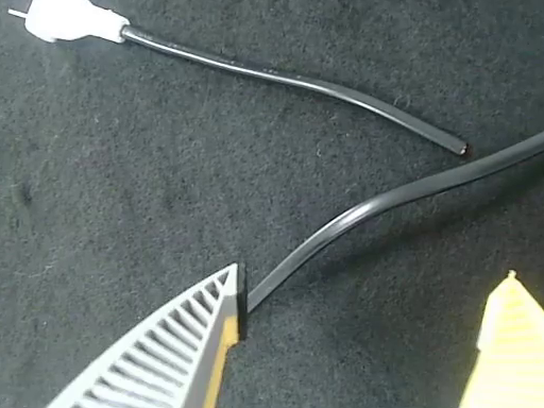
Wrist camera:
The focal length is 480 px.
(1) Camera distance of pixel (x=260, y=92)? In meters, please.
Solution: 0.165 m.
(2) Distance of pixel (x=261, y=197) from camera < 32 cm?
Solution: Yes.
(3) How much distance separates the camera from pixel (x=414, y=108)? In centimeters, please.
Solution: 14.8 cm.
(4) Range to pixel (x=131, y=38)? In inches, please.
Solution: 7.1 in.
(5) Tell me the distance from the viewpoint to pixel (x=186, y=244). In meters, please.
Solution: 0.167 m.
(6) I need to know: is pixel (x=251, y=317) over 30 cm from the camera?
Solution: No.
